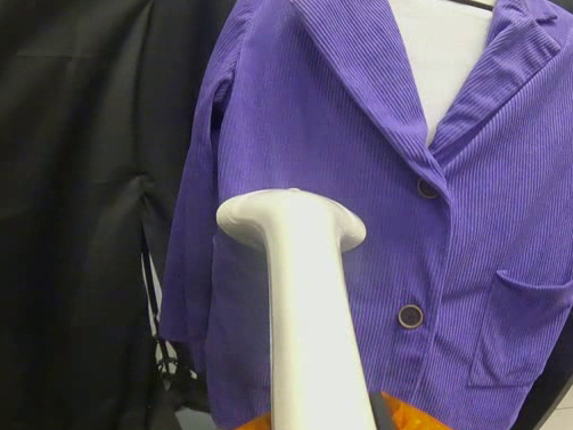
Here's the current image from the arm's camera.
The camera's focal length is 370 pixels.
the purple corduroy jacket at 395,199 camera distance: 31.4 centimetres
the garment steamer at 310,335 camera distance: 12.4 centimetres
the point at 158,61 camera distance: 102.1 centimetres
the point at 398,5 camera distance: 32.3 centimetres
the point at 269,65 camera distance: 32.1 centimetres
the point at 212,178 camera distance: 34.5 centimetres
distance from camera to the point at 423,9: 32.1 centimetres
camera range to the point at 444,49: 31.9 centimetres
